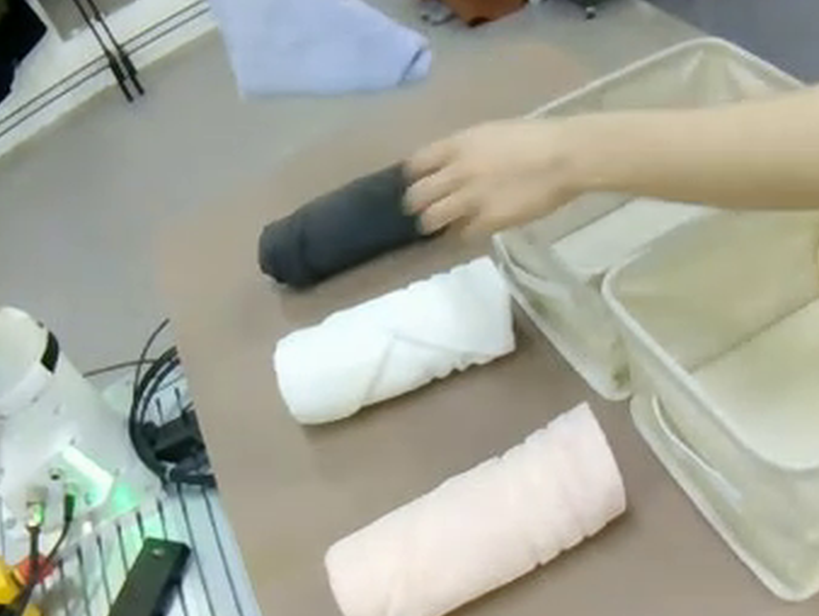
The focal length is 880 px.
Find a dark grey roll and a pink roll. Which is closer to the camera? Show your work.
Dark grey roll: pixel (359, 221), depth ≈ 87.6 cm
Pink roll: pixel (505, 517), depth ≈ 59.1 cm
Comparison: 59.1 < 87.6
Answer: pink roll
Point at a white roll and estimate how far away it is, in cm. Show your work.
Pixel: (439, 326)
Edge pixels: (279, 388), (509, 299)
Size in pixels = √((509 - 279)² + (388 - 299)²) = 247 px
Physical size ≈ 20.9 cm
Distance from the camera = focal length · physical size / size in pixels = 880 · 20.9 / 247 = 74.5 cm
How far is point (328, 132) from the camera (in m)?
2.875
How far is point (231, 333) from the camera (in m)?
0.911
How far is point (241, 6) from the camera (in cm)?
68.0
